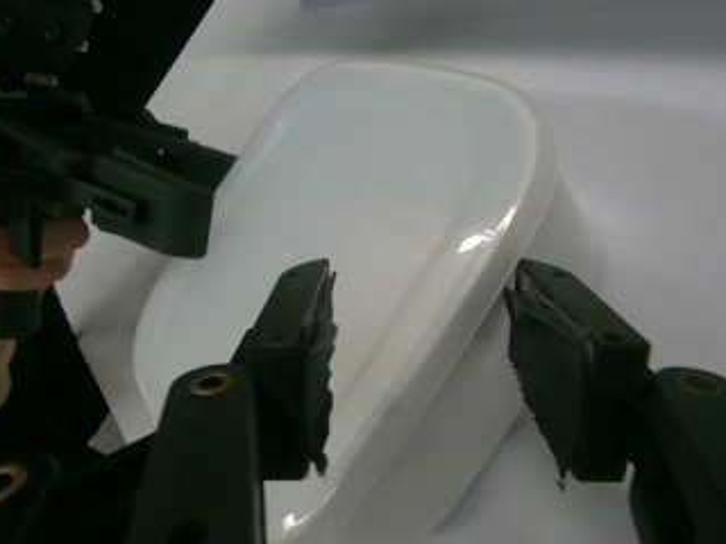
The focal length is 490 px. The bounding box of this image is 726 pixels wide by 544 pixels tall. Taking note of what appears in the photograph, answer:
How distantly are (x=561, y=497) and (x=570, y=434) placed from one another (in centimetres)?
6.6

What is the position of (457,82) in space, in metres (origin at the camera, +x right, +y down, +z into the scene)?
(0.024, -0.048, 0.123)

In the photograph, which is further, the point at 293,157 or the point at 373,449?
the point at 293,157

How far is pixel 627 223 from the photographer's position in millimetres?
144

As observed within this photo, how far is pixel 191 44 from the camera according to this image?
447mm

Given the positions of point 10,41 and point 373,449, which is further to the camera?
point 10,41

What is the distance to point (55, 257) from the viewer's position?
0.717 ft

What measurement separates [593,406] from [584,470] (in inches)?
0.44

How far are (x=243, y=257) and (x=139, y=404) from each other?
16.4cm

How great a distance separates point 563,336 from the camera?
76 mm

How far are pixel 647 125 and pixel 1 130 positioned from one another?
20.9 cm

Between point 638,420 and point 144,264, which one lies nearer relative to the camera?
point 638,420

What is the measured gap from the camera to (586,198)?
155 millimetres

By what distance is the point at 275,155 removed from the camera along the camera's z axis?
6.43 inches

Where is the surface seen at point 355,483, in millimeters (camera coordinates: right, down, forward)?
(-2, 44, 103)

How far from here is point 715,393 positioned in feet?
0.211

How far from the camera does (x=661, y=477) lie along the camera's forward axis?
6.3 centimetres

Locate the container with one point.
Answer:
(355, 214)
